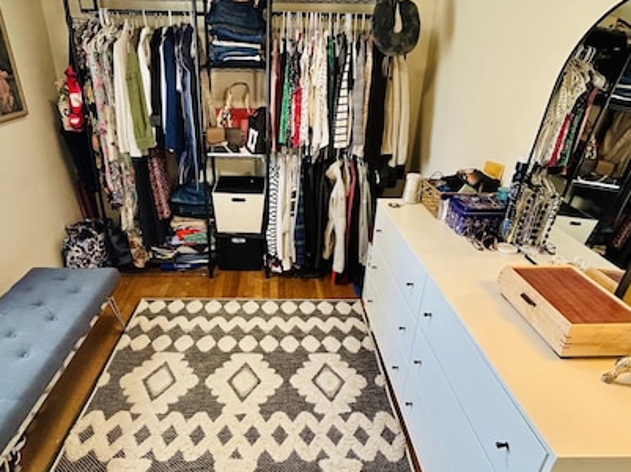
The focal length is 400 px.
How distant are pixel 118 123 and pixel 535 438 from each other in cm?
250

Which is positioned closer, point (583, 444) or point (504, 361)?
point (583, 444)

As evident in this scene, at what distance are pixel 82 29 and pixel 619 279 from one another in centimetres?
287

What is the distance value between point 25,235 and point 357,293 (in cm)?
214

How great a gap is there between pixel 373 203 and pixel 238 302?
3.69 ft

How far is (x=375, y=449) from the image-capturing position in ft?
5.53

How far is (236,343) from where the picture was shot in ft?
7.30

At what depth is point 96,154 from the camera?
250 cm

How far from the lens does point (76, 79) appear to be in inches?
92.0

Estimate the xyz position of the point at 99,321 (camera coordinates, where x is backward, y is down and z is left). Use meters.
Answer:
(-2.35, 0.54, 1.35)

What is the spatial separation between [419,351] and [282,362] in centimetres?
83

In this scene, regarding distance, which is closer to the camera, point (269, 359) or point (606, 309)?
point (606, 309)

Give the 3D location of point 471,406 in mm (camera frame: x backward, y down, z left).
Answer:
(-1158, 489, -437)

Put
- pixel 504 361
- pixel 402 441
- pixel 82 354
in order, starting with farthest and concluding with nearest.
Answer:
pixel 82 354, pixel 402 441, pixel 504 361

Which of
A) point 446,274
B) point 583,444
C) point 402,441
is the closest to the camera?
point 583,444

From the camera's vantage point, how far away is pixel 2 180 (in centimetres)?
204

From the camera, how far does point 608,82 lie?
4.52 ft

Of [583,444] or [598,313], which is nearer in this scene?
[583,444]

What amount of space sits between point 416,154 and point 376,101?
27.1 inches

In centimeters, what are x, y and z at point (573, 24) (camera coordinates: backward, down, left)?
(-153, -77, -93)

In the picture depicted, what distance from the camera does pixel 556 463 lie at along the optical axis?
0.83 meters

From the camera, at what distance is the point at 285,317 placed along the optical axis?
2.48 m

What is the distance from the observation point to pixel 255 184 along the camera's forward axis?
2.82 m
